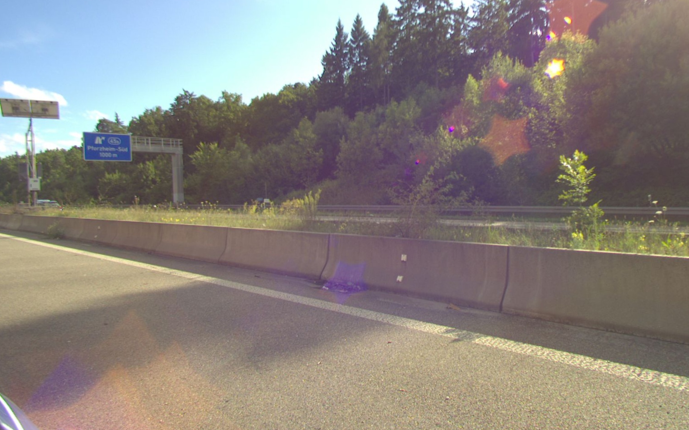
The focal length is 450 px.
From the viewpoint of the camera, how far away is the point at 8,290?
8205 mm

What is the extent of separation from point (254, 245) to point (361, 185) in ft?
99.0

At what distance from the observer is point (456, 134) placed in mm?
31536

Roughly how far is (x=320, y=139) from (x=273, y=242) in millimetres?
46317

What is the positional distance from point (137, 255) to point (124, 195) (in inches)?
2982

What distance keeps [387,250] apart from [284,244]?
271cm

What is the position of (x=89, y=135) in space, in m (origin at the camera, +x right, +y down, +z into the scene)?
(-27.48, -8.44, 50.65)

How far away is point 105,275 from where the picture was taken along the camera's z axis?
31.5 ft

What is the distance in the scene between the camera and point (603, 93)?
2348 centimetres

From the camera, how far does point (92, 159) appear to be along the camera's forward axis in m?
50.9

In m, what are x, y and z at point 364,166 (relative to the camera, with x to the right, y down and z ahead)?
(1.86, -4.23, 40.31)

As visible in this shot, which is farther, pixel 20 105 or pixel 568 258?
pixel 20 105

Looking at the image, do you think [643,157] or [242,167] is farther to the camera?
[242,167]

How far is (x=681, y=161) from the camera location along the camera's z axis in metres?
23.7

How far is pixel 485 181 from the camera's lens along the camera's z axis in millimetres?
29512

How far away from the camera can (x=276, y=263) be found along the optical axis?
30.4 feet

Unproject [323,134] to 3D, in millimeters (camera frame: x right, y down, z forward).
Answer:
(-2528, -9468, 54759)

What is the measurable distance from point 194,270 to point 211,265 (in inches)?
34.3

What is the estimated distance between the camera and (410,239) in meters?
7.16

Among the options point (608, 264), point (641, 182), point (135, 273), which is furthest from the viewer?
point (641, 182)

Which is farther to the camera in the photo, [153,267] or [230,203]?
[230,203]

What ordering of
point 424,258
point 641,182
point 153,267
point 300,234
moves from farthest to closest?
point 641,182 > point 153,267 > point 300,234 > point 424,258

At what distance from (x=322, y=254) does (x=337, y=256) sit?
0.41 meters
